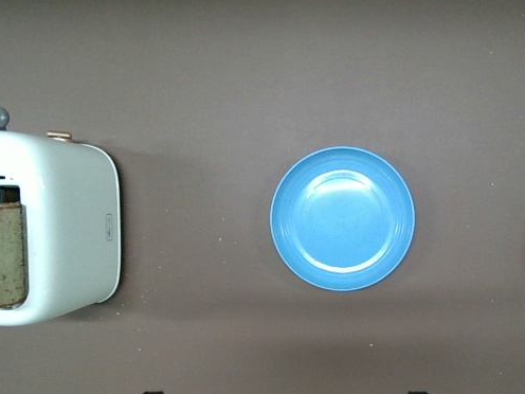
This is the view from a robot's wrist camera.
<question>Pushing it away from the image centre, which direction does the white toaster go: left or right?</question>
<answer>Left.</answer>
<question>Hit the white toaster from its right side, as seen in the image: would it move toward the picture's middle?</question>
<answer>No.</answer>
